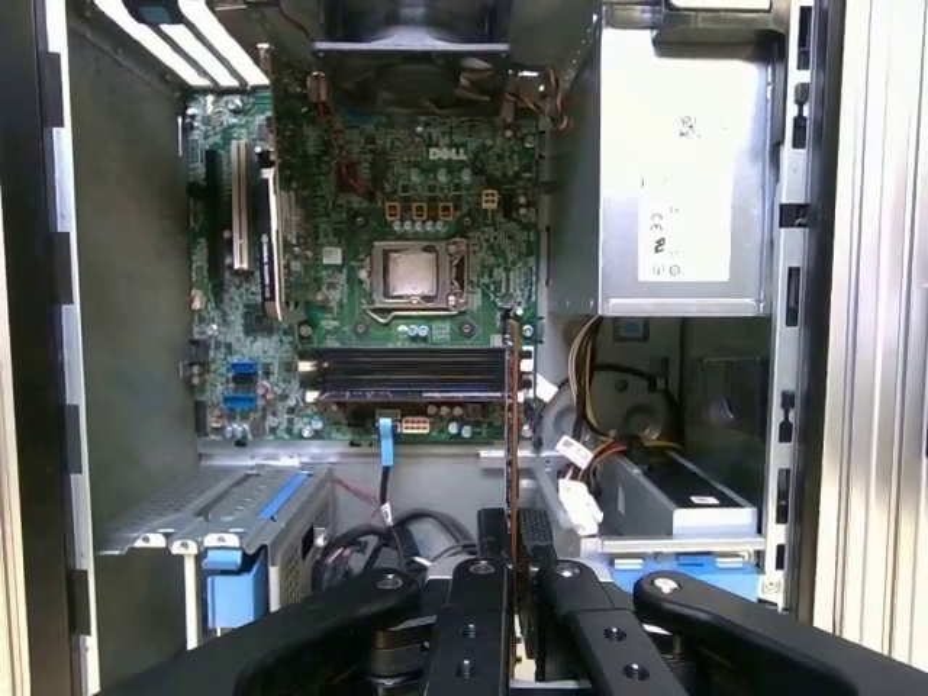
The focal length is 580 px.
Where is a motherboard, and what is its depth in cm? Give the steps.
Pixel: (374, 235)
Edges: (192, 253), (538, 253)
Size in the image = 538 - 192 = 346 px
Physical size ≈ 24.4 cm
Depth = focal length · physical size / size in the image = 580 · 24.4 / 346 = 40.9 cm
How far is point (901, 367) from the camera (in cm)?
25.2
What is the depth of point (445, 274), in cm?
39.9
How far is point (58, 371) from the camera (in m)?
0.25
